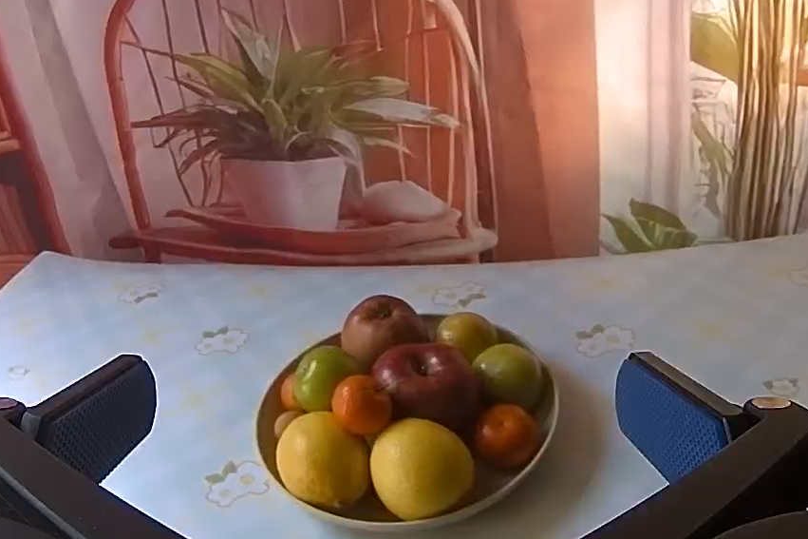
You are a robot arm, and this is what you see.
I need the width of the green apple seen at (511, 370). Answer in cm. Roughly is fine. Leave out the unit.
5
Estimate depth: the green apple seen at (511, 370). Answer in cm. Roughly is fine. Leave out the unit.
43
